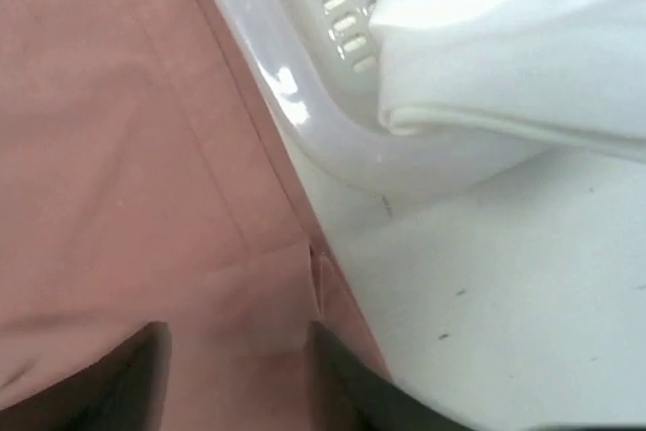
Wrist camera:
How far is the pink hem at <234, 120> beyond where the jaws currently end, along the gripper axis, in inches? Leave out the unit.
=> 4.5
